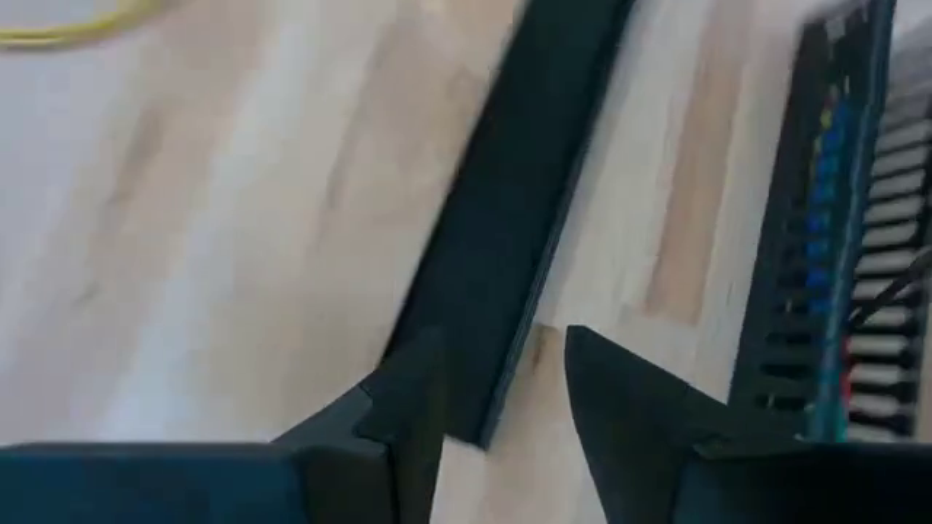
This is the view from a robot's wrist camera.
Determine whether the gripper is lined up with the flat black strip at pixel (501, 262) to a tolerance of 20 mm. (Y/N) Y.
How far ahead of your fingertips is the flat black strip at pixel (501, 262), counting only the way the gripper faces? ~81 mm.
